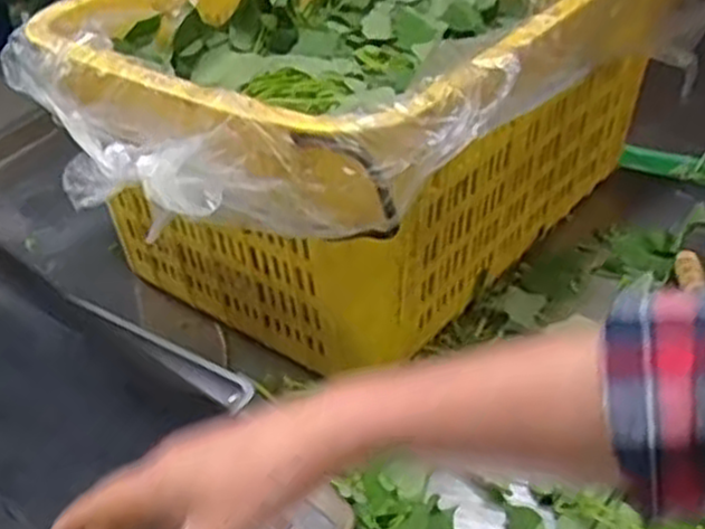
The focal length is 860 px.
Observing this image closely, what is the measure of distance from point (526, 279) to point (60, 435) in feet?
1.674

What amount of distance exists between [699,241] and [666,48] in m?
0.202

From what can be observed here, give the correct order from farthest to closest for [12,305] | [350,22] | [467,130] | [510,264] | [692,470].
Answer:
1. [350,22]
2. [510,264]
3. [12,305]
4. [467,130]
5. [692,470]

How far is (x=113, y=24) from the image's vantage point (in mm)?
828

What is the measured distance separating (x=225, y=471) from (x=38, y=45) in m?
0.513

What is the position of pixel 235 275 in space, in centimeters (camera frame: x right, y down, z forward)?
(-11.0, 1.1, 80.2)

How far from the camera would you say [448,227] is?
0.766 m

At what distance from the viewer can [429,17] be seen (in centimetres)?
109.1

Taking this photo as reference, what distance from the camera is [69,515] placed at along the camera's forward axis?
40.9 centimetres

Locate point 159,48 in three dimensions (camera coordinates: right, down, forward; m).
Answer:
(-0.200, -0.223, 0.888)

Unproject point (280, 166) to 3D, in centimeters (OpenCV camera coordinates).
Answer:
(-5.1, -6.9, 61.1)

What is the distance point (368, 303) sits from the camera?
0.728m

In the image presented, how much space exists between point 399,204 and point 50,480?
31.2 cm

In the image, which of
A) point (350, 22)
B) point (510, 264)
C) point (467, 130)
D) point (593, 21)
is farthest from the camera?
point (350, 22)

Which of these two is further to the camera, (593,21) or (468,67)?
(593,21)

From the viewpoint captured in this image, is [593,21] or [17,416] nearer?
[17,416]

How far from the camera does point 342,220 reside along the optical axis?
2.089ft

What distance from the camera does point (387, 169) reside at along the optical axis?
23.18 inches

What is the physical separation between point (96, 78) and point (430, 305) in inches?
13.96

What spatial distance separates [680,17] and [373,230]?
0.512m

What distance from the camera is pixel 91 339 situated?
2.244 feet

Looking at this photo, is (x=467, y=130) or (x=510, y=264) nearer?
(x=467, y=130)

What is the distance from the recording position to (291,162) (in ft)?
1.991
